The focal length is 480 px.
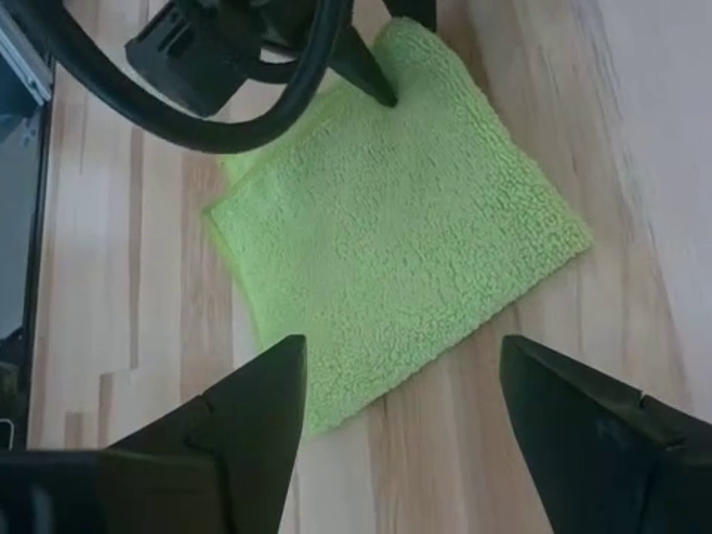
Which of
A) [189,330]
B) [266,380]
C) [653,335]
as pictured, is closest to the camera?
[266,380]

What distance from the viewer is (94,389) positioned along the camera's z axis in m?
0.348

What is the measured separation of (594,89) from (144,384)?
1.009 ft

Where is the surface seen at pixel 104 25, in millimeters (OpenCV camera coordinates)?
(-225, -215, 430)

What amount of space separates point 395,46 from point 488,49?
0.044 meters

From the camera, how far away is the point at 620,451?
6.5 cm

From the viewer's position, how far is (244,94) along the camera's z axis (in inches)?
12.45

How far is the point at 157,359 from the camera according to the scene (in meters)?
0.316

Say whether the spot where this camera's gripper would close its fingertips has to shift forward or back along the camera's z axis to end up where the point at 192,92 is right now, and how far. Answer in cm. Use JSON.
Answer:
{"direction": "forward", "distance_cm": 5.8}

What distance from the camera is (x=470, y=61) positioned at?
0.233 metres

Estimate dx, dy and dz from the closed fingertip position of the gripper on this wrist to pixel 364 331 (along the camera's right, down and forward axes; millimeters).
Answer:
(-7, 12, 130)

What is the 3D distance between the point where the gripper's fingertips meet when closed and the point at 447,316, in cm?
11.3

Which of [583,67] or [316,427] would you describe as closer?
[583,67]

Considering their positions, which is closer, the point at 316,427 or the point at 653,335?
the point at 653,335

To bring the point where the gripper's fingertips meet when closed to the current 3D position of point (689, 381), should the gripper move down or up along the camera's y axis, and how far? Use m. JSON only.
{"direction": "down", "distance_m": 0.021}

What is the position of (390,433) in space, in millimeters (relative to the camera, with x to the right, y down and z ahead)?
(16, 77, 222)

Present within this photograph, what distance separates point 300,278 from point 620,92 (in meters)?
0.173

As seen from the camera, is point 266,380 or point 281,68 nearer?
point 266,380

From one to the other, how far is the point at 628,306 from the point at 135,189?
33.1cm

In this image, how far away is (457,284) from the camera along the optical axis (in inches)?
8.53

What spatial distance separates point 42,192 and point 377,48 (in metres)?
0.359

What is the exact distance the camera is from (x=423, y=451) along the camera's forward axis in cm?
21.3

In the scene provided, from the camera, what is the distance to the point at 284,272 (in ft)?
0.891

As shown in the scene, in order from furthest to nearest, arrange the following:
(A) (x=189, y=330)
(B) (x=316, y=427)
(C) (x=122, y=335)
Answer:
1. (C) (x=122, y=335)
2. (A) (x=189, y=330)
3. (B) (x=316, y=427)

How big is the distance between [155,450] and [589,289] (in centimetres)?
17.6

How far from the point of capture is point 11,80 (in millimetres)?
510

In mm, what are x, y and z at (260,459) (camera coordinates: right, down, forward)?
(-15, 29, 73)
